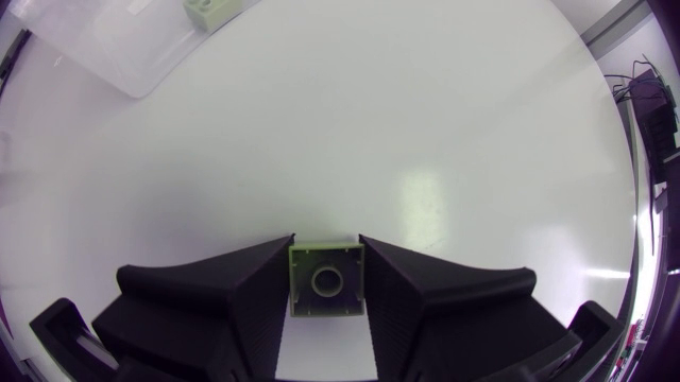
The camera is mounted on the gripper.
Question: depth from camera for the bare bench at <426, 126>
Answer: approx. 139 millimetres

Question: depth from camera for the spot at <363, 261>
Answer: approx. 94 millimetres

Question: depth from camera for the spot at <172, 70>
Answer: approx. 133 millimetres

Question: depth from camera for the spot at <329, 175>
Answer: approx. 128 millimetres

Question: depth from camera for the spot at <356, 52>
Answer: approx. 145 millimetres

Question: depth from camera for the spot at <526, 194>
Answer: approx. 138 millimetres

